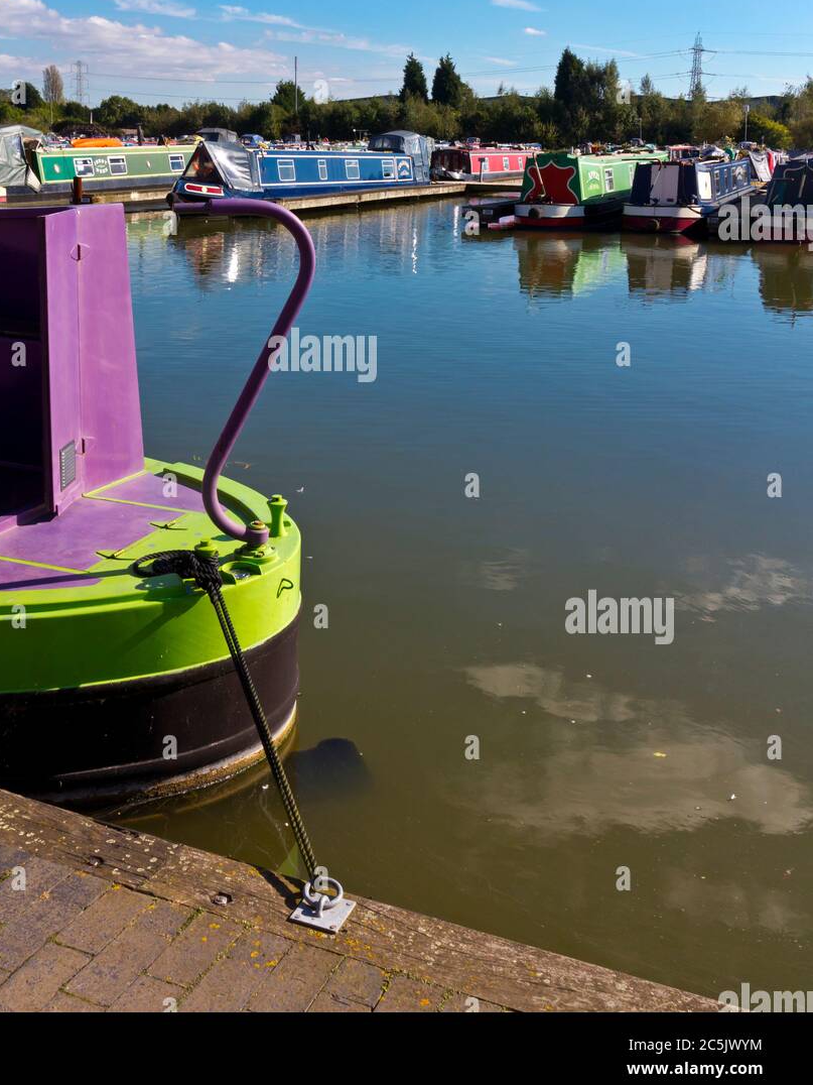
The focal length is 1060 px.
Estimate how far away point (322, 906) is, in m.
3.539
